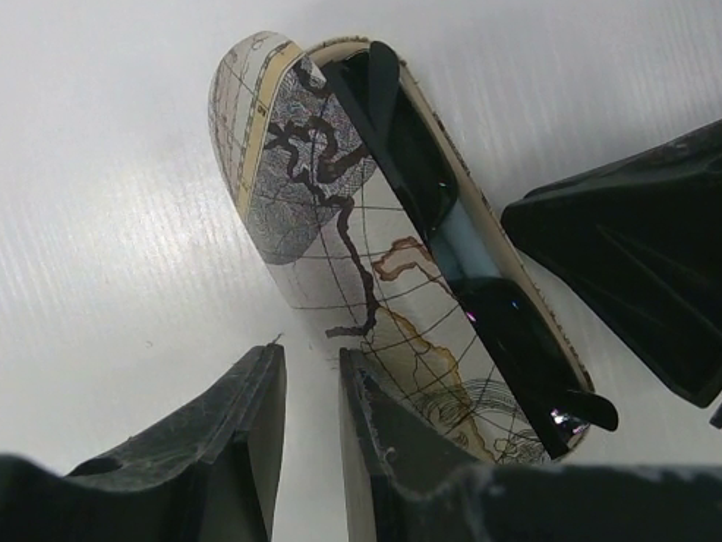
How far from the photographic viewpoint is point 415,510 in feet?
0.14

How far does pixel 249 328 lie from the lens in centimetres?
20.7

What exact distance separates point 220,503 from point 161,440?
0.57 inches

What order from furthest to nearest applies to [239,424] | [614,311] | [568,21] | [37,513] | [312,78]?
[568,21] → [614,311] → [312,78] → [239,424] → [37,513]

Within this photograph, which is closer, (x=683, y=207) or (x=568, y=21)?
(x=683, y=207)

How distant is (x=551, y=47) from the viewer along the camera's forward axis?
0.636 feet

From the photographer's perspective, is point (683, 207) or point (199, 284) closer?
point (683, 207)

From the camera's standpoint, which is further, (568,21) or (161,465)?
(568,21)

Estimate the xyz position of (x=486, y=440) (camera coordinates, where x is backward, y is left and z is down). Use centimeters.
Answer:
(-12.1, -2.7, 3.6)

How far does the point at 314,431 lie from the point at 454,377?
10.4cm

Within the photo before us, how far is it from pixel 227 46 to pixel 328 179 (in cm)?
10.4

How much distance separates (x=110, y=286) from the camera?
0.21 meters

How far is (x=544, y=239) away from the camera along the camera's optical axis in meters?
0.17

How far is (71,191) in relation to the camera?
0.664 ft

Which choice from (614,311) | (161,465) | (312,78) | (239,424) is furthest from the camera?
(614,311)

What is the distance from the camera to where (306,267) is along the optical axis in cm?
12.9

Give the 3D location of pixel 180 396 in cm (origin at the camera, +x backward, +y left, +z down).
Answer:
(-21.0, 6.8, 4.7)

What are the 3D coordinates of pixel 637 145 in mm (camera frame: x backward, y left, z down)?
(-196, -92, -41)

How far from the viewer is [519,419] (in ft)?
0.40

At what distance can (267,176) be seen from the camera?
0.13m

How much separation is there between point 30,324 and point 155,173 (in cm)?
7.6

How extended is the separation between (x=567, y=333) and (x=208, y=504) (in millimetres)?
165

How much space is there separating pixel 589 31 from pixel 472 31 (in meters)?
0.04
